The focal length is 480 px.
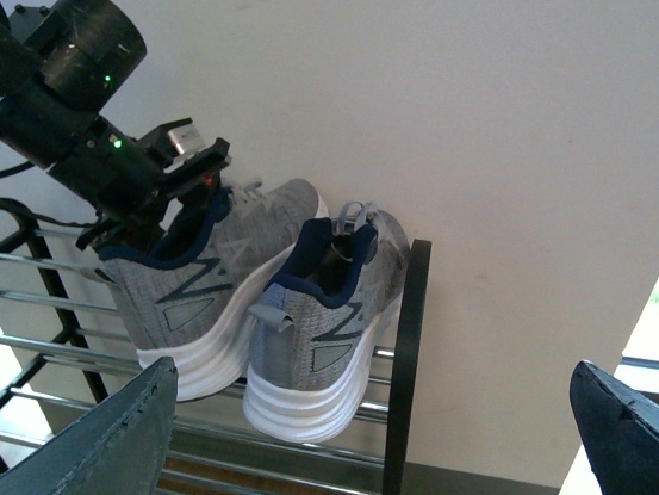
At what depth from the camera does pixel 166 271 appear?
301 millimetres

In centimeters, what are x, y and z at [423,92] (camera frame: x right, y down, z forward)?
(9.0, -14.8, 45.8)

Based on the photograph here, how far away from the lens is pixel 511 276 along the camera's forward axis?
54.0cm

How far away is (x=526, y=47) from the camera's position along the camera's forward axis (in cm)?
42.4

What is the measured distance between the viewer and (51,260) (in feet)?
2.01

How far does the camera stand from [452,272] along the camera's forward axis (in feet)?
1.81

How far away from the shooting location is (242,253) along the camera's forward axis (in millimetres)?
332

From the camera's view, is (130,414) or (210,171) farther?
(210,171)

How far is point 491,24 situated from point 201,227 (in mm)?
306

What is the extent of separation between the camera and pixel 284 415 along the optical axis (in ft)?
1.02

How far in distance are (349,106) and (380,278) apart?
0.19 meters

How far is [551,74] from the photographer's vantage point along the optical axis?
431 mm

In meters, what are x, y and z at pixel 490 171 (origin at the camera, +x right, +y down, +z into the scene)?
(0.164, -0.078, 0.485)

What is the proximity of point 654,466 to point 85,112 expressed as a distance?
342 mm

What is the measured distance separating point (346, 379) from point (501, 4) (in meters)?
0.34

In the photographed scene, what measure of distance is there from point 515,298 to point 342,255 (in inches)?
10.86

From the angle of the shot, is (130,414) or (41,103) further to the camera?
(41,103)

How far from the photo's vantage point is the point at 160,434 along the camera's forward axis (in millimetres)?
90

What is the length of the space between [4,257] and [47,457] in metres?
0.62

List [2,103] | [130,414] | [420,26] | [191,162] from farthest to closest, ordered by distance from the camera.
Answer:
[420,26] → [191,162] → [2,103] → [130,414]

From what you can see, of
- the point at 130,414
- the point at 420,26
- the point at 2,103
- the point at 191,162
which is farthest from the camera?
the point at 420,26

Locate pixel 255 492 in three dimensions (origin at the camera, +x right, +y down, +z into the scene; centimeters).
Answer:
(-12.6, 41.8, 79.3)
